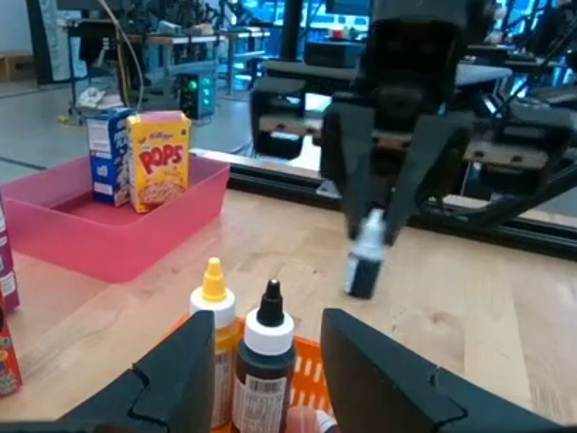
Input: What is the distance that the fingertips are from the yellow-capped bottle at pixel (211, 296)? Use centimeters. Roughly is fine.
Output: 16
Input: how much further forward from the fingertips to the dark white-tipped bottle at pixel (368, 249)
Use centimeters. Roughly is fine.
Output: 13
Input: In order to align with the dark white-tipped bottle at pixel (368, 249), should the arm translate left or right?
Output: right
